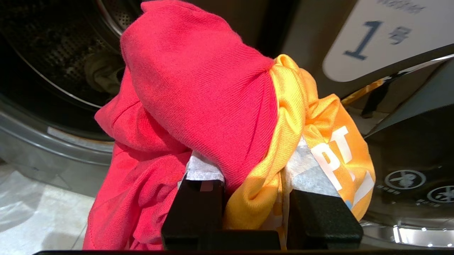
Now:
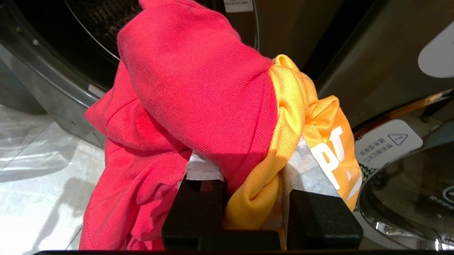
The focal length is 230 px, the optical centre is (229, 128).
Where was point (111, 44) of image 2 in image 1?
[69, 84]
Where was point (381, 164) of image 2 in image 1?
hidden
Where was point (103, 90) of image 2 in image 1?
[63, 131]
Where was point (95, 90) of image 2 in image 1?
[55, 131]
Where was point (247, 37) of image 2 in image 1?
hidden
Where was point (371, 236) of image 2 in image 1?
hidden
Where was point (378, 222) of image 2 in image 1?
hidden
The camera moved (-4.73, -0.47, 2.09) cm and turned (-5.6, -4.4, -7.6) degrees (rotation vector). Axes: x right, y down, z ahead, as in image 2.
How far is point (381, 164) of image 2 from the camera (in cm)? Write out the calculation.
In image 1: hidden, so can't triangulate
Depth ≈ 30.3 cm
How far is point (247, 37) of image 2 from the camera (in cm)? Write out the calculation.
In image 1: hidden, so can't triangulate
Depth ≈ 31.9 cm
